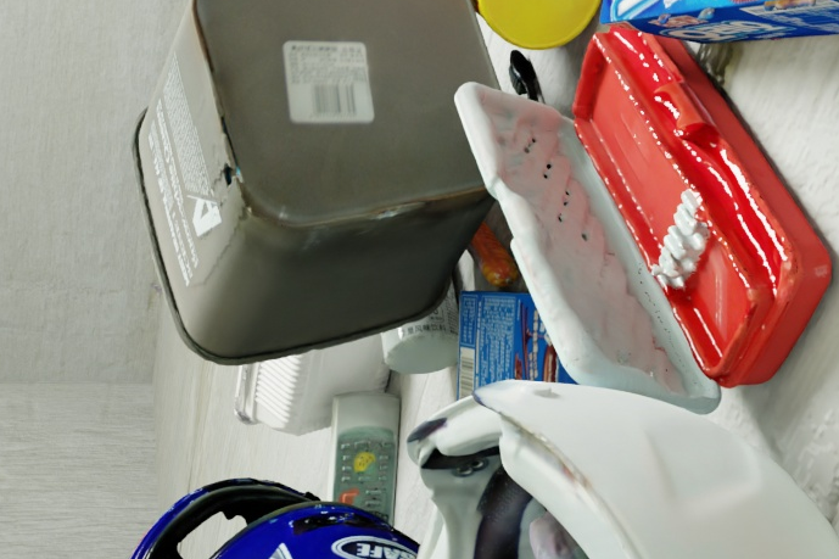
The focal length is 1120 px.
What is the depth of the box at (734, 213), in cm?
49.1
